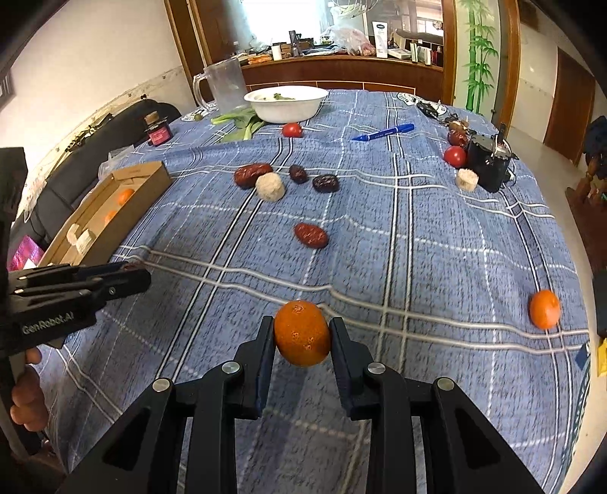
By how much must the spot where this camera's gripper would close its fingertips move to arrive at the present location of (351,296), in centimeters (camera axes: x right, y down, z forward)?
(3.5, -1.3, 3.1)

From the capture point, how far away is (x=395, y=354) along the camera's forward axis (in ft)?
0.43

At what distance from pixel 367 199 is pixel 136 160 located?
536 millimetres

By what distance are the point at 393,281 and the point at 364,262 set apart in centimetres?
2.7

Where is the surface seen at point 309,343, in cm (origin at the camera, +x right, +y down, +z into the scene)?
(0.4, 3.6, 9.8)

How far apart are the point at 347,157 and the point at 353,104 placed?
23.8 centimetres

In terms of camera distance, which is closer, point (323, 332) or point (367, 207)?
point (323, 332)

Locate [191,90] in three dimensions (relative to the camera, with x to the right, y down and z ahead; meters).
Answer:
(-0.732, -1.159, 1.132)

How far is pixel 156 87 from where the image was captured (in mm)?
1046

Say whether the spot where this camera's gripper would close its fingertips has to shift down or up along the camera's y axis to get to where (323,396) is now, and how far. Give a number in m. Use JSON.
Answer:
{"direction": "down", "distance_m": 0.043}

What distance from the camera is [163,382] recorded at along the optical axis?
0.203 feet

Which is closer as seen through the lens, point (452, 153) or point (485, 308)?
point (485, 308)

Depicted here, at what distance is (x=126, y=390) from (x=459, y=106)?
1.24 metres

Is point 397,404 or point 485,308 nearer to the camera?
point 397,404

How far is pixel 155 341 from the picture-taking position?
15.6 centimetres

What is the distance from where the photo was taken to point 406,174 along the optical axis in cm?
22.8

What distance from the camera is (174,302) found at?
0.583 feet

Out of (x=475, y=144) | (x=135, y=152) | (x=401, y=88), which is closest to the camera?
(x=475, y=144)

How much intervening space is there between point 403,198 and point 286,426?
0.22 m

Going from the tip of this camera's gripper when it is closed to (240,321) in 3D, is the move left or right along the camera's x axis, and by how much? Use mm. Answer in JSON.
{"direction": "left", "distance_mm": 44}

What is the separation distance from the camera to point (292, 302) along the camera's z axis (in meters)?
0.12

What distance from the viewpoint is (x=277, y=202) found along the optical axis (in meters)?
0.24

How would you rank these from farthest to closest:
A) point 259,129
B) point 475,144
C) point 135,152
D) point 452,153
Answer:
point 135,152
point 259,129
point 452,153
point 475,144

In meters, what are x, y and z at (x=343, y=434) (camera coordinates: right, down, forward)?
(0.025, 0.098, 0.106)

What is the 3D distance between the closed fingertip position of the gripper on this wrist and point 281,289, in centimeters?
4.7

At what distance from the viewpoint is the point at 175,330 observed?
16.1 centimetres

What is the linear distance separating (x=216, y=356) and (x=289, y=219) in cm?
13.5
